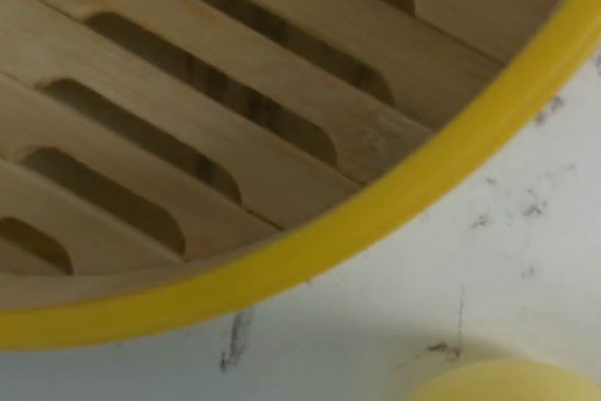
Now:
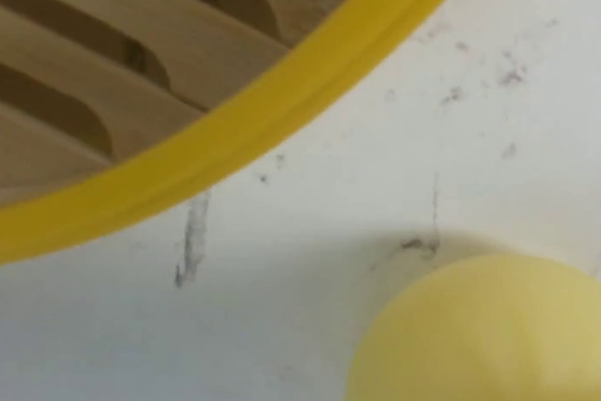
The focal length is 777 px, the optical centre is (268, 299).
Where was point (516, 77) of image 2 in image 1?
[537, 210]
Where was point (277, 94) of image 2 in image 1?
[348, 227]
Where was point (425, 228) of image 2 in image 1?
[450, 335]
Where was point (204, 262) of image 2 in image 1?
[247, 351]
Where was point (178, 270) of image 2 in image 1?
[223, 356]
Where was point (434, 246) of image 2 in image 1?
[457, 350]
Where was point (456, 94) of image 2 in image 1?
[483, 221]
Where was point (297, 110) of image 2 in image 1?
[363, 240]
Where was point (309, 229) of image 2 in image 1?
[345, 329]
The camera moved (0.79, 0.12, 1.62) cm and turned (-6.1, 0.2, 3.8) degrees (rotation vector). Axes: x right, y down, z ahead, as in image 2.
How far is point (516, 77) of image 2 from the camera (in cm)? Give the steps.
In image 1: (537, 210)
Lens distortion: small
Without the rotation = (537, 210) rotated by (6.1, -0.2, -3.8) degrees = (530, 107)
Shift in y = 107 - 77 = 30 px
Pixels from centre = 107 - 299 = -192 px
Depth = (focal length · move down - pixels from centre · move ahead) / shift = (777 · 0.12 - (-192) · 1.62) / 30 = (93.24 - (-311.04)) / 30 = 404.28 / 30 = 13.5 cm
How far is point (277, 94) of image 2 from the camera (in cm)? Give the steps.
In image 1: (348, 227)
Lens distortion: small
Without the rotation = (348, 227) rotated by (6.1, -0.2, -3.8) degrees = (339, 137)
Shift in x = 339 - 277 = 62 px
Pixels from centre = 339 - 268 = 71 px
Depth = (focal length · move right - pixels from centre · move ahead) / shift = (777 · 0.79 - 71 · 1.62) / 62 = (613.83 - 115.02) / 62 = 498.81 / 62 = 8.0 cm
